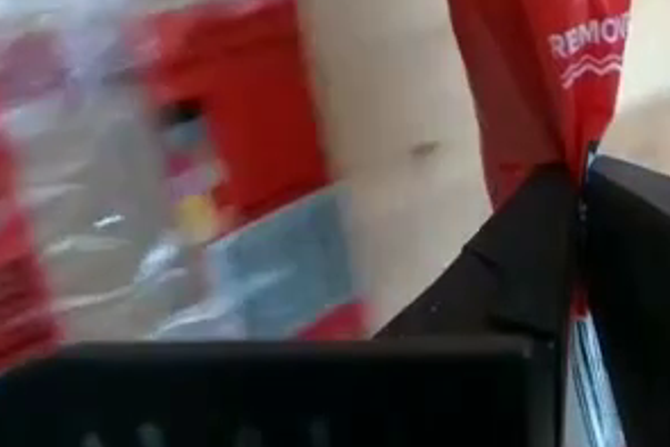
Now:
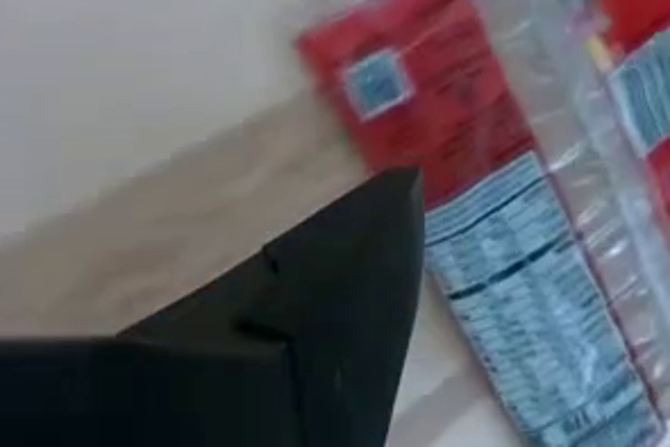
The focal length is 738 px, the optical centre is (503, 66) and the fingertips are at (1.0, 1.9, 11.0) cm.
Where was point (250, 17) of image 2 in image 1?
out of view
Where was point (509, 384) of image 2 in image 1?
out of view
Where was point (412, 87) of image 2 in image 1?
out of view
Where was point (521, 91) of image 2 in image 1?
[51, 260]
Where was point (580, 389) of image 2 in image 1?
out of view
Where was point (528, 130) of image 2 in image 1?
[47, 321]
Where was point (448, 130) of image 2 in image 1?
out of view
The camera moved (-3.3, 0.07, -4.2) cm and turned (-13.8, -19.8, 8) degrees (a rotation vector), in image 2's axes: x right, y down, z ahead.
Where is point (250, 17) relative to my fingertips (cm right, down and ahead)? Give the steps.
Same point in image 1: out of view, so can't triangulate
Depth by eye ≈ 17.3 cm
Right of the camera = (x − centre x) × depth / focal length = (250 − 503) × 17.3 / 738 = -5.9 cm
Down from the camera = (y − centre y) × depth / focal length = (17 − 66) × 17.3 / 738 = -1.1 cm
Offset = (right, down, depth) − fingertips = (-5.9, -1.1, 17.3) − (1.0, 1.9, 11.0) = (-6.9, -3.0, 6.3) cm
Would the fingertips close on that exact spot? no
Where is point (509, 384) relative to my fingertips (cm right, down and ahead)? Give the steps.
Same point in image 1: out of view, so can't triangulate
Depth by eye ≈ 20.8 cm
Right of the camera = (x − centre x) × depth / focal length = (509 − 503) × 20.8 / 738 = 0.2 cm
Down from the camera = (y − centre y) × depth / focal length = (384 − 66) × 20.8 / 738 = 9.0 cm
Offset = (right, down, depth) − fingertips = (0.2, 9.0, 20.8) − (1.0, 1.9, 11.0) = (-0.8, 7.1, 9.8) cm
Would the fingertips close on that exact spot? no
